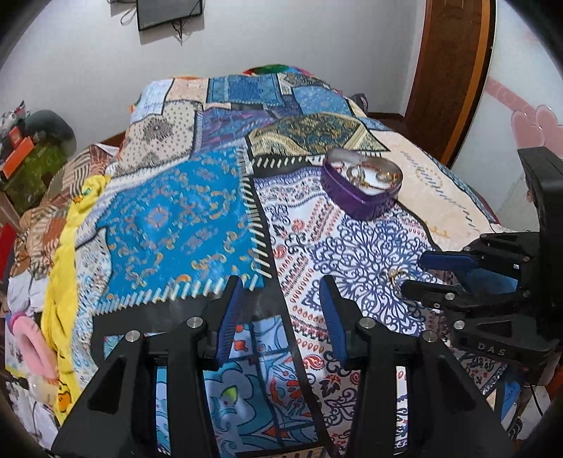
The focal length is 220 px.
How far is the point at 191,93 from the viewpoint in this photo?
55.7 centimetres

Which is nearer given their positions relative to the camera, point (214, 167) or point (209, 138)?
point (214, 167)

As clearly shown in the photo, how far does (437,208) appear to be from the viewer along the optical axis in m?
0.23

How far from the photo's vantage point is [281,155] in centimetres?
29.4

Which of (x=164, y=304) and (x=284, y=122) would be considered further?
(x=284, y=122)

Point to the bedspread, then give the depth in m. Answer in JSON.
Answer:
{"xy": [169, 217], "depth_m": 0.240}

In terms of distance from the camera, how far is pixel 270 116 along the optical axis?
442 millimetres

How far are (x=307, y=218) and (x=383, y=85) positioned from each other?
2108mm

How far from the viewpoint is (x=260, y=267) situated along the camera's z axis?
7.45 inches

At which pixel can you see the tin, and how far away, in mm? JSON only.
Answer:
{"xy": [359, 197], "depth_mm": 202}

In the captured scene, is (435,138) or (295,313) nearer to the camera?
(295,313)

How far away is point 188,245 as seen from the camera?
0.19 metres

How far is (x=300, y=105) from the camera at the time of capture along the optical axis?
2.081ft

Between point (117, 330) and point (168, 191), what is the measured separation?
0.621 ft

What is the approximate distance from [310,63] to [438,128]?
1.25 metres

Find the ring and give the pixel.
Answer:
(396, 273)

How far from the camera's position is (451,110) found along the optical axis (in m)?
1.20

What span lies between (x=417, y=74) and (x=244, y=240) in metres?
2.31

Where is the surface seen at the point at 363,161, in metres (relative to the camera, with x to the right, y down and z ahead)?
(0.105, -0.085, 0.257)

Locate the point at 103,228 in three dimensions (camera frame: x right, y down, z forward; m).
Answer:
(-0.258, 0.002, 0.234)
